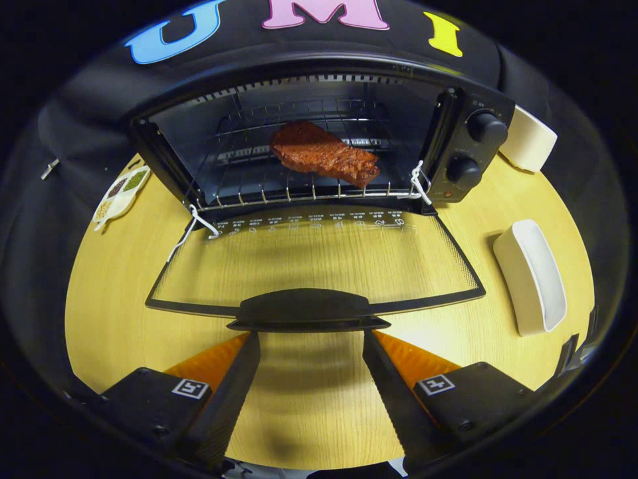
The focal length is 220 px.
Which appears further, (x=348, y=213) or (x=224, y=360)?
(x=348, y=213)

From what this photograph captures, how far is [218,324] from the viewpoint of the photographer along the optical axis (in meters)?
0.184

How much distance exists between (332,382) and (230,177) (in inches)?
11.26

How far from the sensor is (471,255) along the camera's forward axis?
20.9 cm

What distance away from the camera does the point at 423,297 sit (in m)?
0.181

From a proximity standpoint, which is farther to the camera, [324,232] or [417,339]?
[324,232]

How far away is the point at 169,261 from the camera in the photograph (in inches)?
8.63

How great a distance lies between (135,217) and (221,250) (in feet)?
0.688

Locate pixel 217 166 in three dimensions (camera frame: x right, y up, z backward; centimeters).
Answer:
(-12.8, 10.9, -24.4)

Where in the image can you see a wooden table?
(109,299)

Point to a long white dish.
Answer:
(531,276)

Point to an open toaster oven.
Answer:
(315,126)

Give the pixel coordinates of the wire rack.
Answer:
(275, 193)

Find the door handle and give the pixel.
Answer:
(305, 309)

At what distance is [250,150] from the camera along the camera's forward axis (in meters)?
0.263

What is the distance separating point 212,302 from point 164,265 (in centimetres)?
9.2

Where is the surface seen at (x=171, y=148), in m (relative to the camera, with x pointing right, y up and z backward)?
(-0.130, 0.097, -0.145)

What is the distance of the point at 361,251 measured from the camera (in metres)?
0.218

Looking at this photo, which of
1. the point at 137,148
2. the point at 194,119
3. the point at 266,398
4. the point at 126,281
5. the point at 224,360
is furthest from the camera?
the point at 126,281

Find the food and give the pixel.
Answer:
[325,154]

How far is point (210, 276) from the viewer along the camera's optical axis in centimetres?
21.7

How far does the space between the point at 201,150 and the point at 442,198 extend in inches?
10.99

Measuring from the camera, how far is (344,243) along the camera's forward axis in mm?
224
